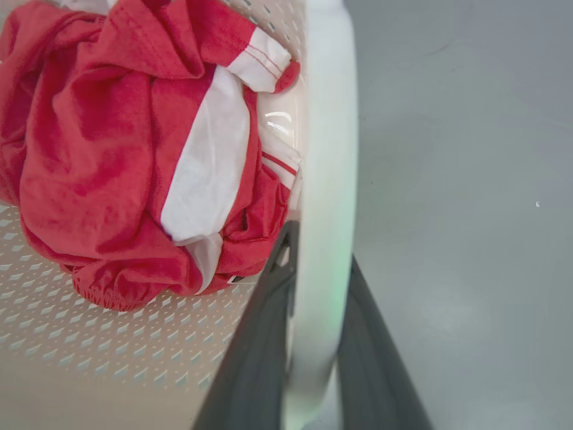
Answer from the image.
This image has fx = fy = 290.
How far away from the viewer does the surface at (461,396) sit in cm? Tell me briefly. About 27cm from the camera.
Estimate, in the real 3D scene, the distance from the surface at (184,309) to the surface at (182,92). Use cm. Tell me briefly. roughly 15cm
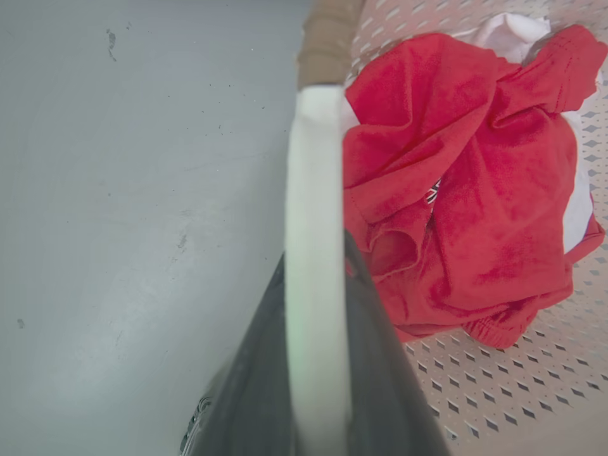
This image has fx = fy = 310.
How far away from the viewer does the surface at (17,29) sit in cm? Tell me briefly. About 42cm from the camera.
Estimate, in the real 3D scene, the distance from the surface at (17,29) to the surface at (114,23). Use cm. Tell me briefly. roughly 13cm
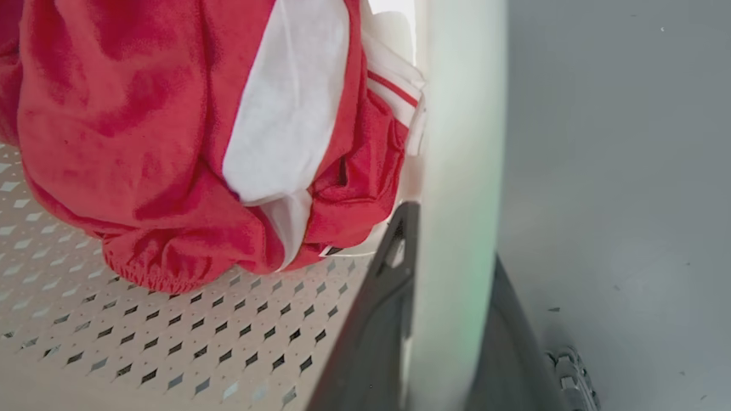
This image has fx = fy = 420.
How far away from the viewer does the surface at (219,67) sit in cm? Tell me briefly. About 22cm from the camera.
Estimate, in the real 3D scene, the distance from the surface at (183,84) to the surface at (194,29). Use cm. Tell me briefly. roughly 3cm
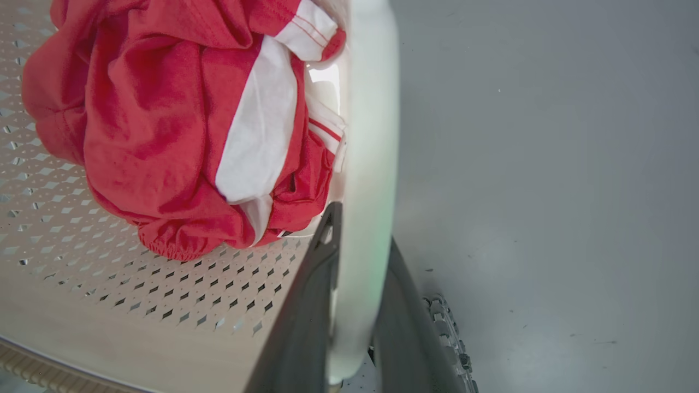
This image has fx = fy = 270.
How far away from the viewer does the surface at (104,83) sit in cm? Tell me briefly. About 19cm from the camera.
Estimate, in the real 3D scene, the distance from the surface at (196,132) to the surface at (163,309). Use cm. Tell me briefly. roughly 14cm
